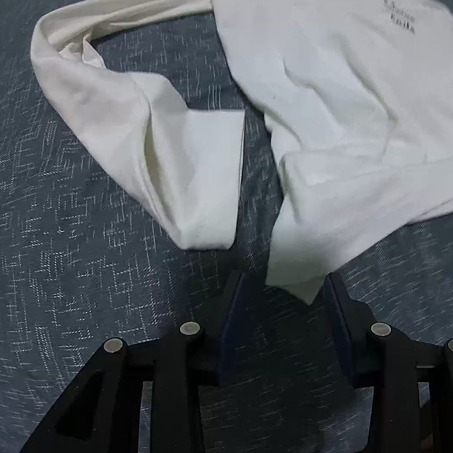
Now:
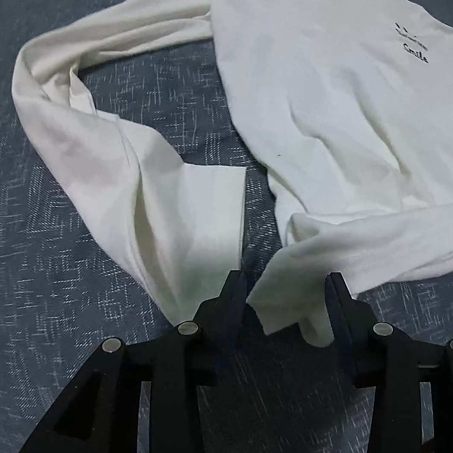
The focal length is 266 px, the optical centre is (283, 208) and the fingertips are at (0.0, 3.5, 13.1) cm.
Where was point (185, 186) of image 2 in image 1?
[189, 127]
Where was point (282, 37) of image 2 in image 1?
[277, 9]
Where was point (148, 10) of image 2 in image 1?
out of view
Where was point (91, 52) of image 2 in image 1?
[102, 23]
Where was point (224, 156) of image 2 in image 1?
[225, 103]
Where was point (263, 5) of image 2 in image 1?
out of view
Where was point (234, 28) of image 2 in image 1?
[232, 1]
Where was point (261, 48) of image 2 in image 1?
[257, 18]
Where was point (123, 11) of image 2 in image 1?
out of view
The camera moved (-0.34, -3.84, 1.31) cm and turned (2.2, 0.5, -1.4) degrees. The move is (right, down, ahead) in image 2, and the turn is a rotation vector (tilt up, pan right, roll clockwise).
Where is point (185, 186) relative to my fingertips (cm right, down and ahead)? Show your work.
In image 1: (189, 127)
Lens distortion: too large to triangulate
Depth by eye ≈ 16.3 cm
Right of the camera ≈ -6.4 cm
Down from the camera ≈ -1.4 cm
Offset = (right, down, depth) - fingertips = (-6.4, -1.4, 16.3) - (0.0, 3.5, 13.1) = (-6.4, -4.9, 3.2) cm
Between the fingers? no
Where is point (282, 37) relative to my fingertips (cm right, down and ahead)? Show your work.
In image 1: (277, 9)
Lens distortion: too large to triangulate
Depth by eye ≈ 20.9 cm
Right of the camera ≈ -0.1 cm
Down from the camera ≈ -15.8 cm
Offset = (right, down, depth) - fingertips = (-0.1, -15.8, 20.9) - (0.0, 3.5, 13.1) = (-0.1, -19.3, 7.8) cm
Between the fingers? no
